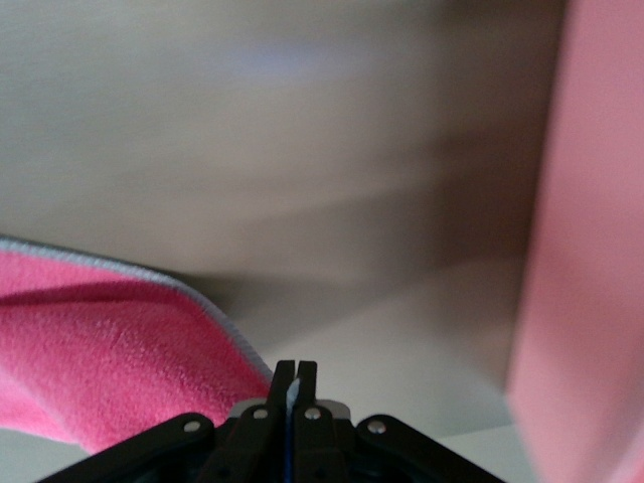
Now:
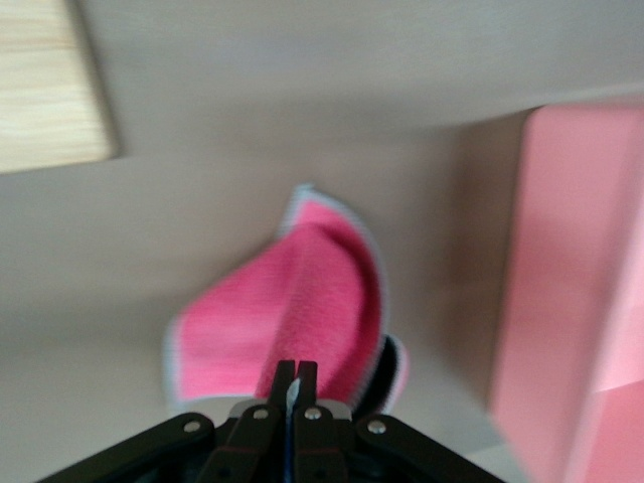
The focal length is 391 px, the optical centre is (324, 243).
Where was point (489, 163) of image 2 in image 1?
[506, 57]
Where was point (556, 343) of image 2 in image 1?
[596, 352]
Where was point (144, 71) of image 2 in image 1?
out of view
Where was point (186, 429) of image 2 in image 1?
on the gripper
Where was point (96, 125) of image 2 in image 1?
out of view
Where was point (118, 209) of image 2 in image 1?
out of view
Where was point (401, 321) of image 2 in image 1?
[376, 296]
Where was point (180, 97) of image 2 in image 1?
out of view
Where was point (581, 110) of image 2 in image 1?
out of view
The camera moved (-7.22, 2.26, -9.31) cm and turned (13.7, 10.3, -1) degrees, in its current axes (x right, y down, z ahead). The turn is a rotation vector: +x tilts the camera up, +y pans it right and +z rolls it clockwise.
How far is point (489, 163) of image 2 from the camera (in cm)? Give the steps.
Same point in image 1: (506, 57)
Lens distortion: small
Without the rotation = (506, 57) rotated by (-13.7, -10.3, 1) degrees = (418, 172)
Parallax in x = 418 - 489 = -71 px
Pixels from centre = 418 - 324 = 94 px
Depth = (focal length · move right - pixels from centre · move ahead) / parallax = (391 · (-7.22) - 94 · (-9.31)) / (-71) = (-2823.02 - (-875.14)) / (-71) = -1947.88 / (-71) = 27.4 cm
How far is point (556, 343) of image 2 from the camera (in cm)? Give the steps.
Same point in image 1: (596, 352)
Lens distortion: small
Without the rotation = (596, 352) rotated by (-13.7, -10.3, 1) degrees = (520, 449)
Parallax in y = 449 - 343 = 106 px
Pixels from centre = 449 - 243 = 206 px
Depth = (focal length · move down - pixels from centre · move ahead) / parallax = (391 · 2.26 - 206 · (-9.31)) / 106 = (883.66 - (-1917.86)) / 106 = 2801.52 / 106 = 26.4 cm
